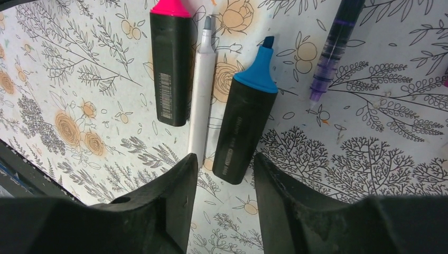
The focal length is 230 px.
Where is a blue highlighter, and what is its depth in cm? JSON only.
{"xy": [245, 121], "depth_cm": 13.6}
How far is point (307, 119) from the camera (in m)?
0.135
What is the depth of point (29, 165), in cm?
33.0
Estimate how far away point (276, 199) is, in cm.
8.1
